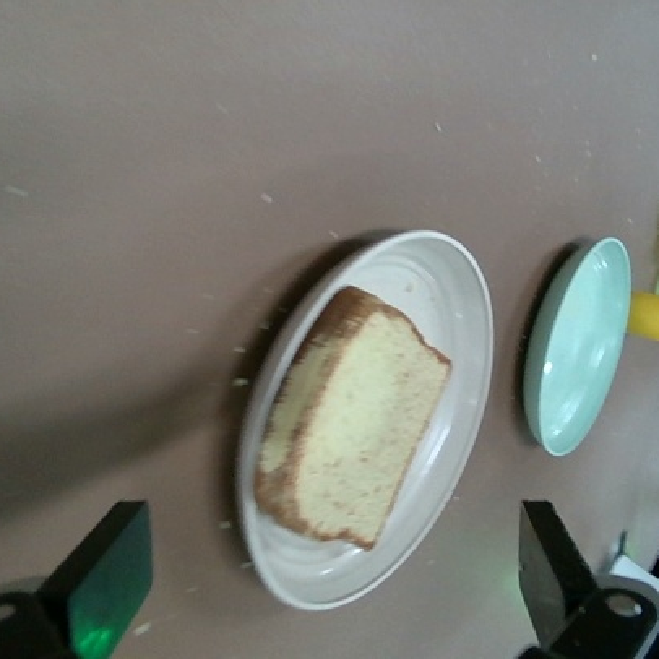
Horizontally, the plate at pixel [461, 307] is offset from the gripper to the right.
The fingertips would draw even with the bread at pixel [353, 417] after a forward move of 105 millimetres.
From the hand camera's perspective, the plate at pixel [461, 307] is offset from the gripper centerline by 24 millimetres up.
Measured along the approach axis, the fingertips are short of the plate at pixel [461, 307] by 219 millimetres.
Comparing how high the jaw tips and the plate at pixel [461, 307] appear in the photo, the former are lower.
